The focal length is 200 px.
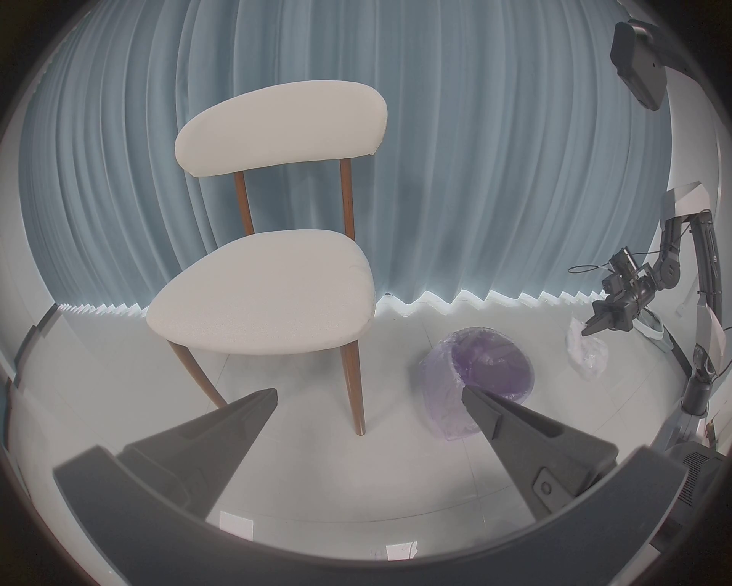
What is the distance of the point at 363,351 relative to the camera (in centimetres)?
77.0

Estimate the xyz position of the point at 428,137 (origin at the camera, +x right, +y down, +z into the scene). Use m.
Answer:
(0.196, -0.490, 0.501)

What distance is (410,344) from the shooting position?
2.586ft

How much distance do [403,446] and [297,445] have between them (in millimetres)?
314

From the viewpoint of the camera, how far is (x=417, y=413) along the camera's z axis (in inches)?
21.99

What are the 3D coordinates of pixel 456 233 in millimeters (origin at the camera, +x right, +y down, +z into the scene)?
(392, -262, 785)

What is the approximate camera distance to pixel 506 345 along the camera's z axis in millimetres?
498

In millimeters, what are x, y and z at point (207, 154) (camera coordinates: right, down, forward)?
(-372, -327, 319)

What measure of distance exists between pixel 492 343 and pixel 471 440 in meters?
0.305

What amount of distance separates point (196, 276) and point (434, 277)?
0.862 metres

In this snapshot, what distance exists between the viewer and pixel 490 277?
35.41 inches

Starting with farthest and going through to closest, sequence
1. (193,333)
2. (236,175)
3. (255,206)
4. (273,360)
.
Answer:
(273,360)
(255,206)
(236,175)
(193,333)

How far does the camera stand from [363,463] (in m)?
0.445

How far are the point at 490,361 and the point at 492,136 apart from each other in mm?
759

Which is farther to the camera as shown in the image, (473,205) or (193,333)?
(473,205)

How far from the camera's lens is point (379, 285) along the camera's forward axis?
2.897 ft

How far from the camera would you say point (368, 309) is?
303mm

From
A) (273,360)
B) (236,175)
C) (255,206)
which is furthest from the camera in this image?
(273,360)

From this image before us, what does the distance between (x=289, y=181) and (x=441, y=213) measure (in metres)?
0.542

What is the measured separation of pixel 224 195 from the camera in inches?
20.69

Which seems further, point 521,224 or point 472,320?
point 472,320

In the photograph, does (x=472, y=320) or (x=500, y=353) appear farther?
(x=472, y=320)
